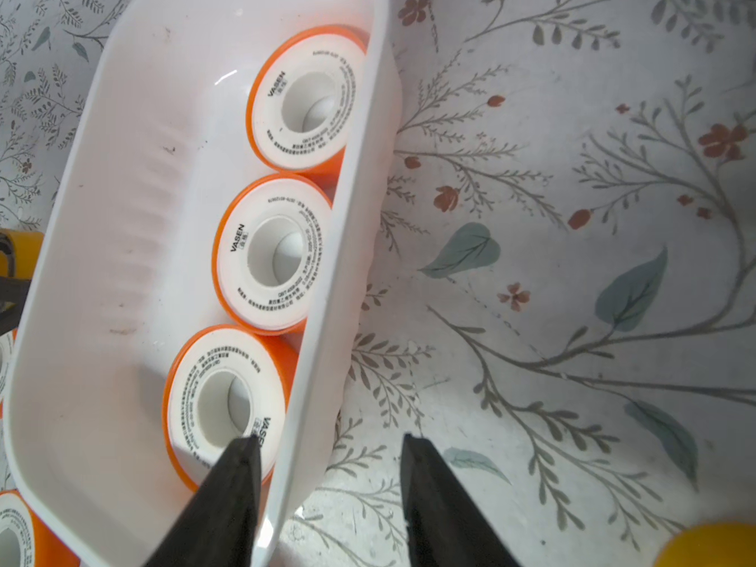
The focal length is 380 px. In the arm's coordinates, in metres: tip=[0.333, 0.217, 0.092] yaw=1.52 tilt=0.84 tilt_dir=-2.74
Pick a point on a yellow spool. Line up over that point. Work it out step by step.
Yellow spool: at (719, 552)
Spot straight below the gripper: (409, 419)
Gap right in the picture ≈ 0.091 m
Gap up in the picture ≈ -0.026 m
Picture right, in the arm's axes = (cos(yaw), sin(yaw)) = (cos(1.52), sin(1.52)) = (0.051, 0.999)
Picture up, in the arm's axes = (-sin(yaw), cos(yaw)) = (-0.999, 0.051)
Move = gap right × picture right + gap up × picture up = 0.091 × (0.051, 0.999) + (-0.026) × (-0.999, 0.051) = (0.031, 0.090) m
New position = tip + move = (0.333, 0.217) + (0.031, 0.090) = (0.364, 0.307) m
Length of the move = √(0.031² + 0.090²) = 0.095 m
Already lined up (within 0.02 m)? 0.095 ≥ 0.02, so no
